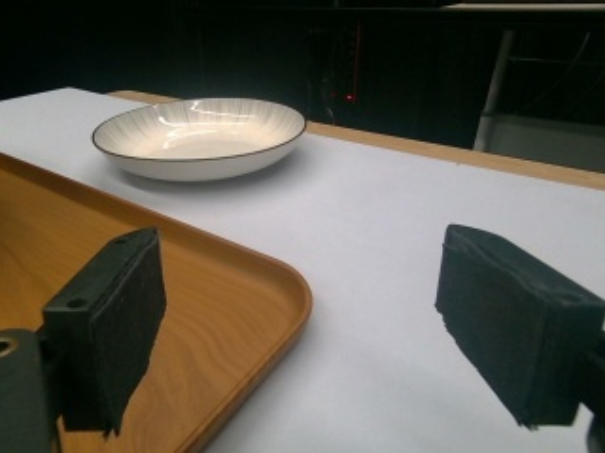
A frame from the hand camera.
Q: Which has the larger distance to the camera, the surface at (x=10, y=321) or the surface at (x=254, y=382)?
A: surface at (x=10, y=321)
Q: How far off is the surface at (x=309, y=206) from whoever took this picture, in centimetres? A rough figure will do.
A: 29
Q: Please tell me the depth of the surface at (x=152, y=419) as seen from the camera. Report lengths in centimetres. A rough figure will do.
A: 14
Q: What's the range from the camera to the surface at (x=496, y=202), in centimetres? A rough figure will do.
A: 30
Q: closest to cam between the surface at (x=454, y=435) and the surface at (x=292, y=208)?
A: surface at (x=454, y=435)
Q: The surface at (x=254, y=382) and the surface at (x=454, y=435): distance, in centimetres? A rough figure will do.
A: 7
